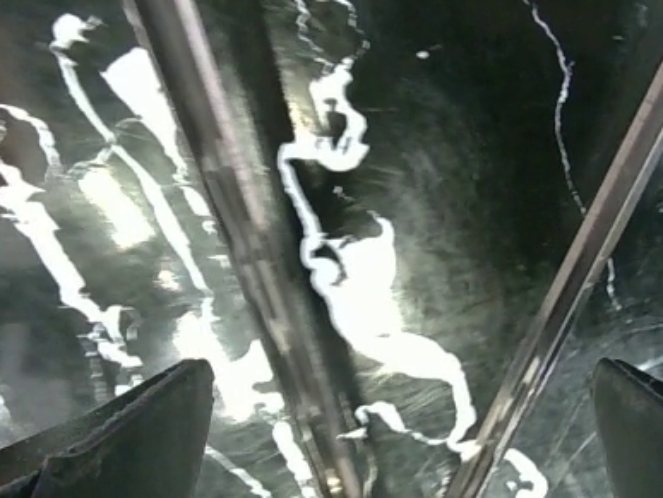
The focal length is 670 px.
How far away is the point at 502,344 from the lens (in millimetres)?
158

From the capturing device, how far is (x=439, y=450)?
0.576 feet

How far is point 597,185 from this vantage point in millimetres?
137

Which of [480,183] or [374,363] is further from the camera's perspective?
[374,363]

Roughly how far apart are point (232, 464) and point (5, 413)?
0.233 ft

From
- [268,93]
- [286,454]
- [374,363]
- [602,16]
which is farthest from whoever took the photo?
[286,454]

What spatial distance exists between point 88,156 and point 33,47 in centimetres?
2.5

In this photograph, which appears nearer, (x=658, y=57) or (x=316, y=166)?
(x=658, y=57)

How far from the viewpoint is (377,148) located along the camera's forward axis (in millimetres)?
146

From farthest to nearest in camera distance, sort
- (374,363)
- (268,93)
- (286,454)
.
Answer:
(286,454) → (374,363) → (268,93)

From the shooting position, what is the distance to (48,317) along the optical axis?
0.189 metres

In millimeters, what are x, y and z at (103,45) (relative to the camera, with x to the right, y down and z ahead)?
(-48, -44, 153)

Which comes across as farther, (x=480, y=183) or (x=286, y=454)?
(x=286, y=454)

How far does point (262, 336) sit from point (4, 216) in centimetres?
7.1

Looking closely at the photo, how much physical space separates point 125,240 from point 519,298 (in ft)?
0.318

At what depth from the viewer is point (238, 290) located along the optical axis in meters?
0.170

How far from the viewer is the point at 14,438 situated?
0.213 metres

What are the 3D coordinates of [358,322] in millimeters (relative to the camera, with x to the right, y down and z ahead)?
(7, 18, 165)

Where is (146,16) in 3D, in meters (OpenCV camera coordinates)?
(-0.038, -0.048, 0.148)

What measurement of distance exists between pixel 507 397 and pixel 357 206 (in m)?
0.061

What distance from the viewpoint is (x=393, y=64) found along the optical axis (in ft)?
0.453

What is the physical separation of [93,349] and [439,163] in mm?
110

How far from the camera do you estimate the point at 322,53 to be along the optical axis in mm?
141
